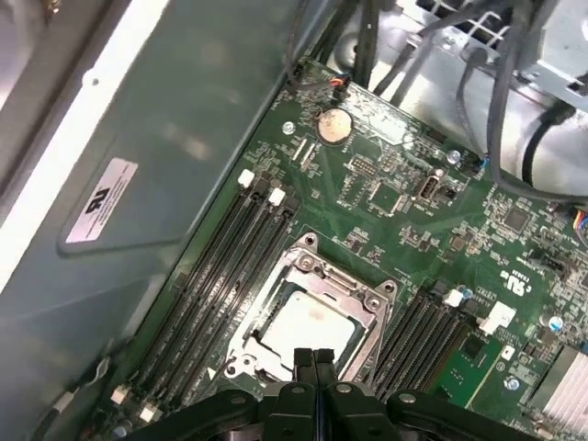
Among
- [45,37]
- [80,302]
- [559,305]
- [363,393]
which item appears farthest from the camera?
[559,305]

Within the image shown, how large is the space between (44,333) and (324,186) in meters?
0.155

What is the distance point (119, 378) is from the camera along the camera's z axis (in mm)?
226

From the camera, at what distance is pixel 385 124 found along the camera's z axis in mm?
220

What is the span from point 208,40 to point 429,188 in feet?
0.472

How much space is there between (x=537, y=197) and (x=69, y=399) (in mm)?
279

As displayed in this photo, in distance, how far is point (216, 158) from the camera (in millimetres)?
194

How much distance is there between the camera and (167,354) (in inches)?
8.85

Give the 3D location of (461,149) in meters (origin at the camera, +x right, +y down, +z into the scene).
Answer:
(0.102, -0.045, 0.218)

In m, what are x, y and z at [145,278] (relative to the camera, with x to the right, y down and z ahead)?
(-0.079, 0.029, 0.196)

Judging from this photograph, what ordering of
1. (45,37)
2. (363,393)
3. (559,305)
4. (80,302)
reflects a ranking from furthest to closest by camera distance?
1. (559,305)
2. (80,302)
3. (363,393)
4. (45,37)

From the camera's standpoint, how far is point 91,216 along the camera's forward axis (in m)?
0.114

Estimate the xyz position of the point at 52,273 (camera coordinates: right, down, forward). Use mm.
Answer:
(-74, 15, 112)

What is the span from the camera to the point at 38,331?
0.403 ft

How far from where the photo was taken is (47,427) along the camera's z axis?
17.6 centimetres

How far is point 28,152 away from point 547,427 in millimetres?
286

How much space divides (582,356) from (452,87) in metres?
0.178

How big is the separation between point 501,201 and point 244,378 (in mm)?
189

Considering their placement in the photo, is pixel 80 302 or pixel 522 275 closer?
pixel 80 302

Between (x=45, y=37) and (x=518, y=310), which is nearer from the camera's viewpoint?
(x=45, y=37)

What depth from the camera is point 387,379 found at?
0.218 m

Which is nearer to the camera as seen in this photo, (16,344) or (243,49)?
(16,344)

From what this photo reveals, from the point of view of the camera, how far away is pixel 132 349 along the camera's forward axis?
0.226 metres
